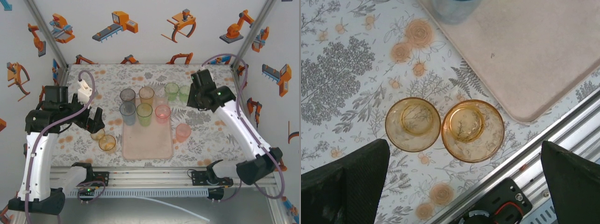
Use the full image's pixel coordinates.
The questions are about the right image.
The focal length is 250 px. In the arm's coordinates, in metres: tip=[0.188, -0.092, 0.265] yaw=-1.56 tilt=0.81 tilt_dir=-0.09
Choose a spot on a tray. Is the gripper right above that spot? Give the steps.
Tray: at (559, 37)
Going straight down, the gripper lands at: (450, 117)
Offset right in the picture ≈ 0.184 m
Offset up in the picture ≈ 0.129 m
Picture right, in the arm's axes = (cos(yaw), sin(yaw)) = (cos(-1.56), sin(-1.56)) = (0.011, -1.000)
Picture up, in the arm's axes = (-sin(yaw), cos(yaw)) = (1.000, 0.011)
Move = offset right × picture right + offset up × picture up = 0.184 × (0.011, -1.000) + 0.129 × (1.000, 0.011) = (0.131, -0.183) m
New position = tip + move = (0.188, -0.092) + (0.131, -0.183) = (0.319, -0.275) m
Length of the move = √(0.131² + (-0.183)²) = 0.225 m
Lined up (within 0.02 m)? 0.225 ≥ 0.02, so no
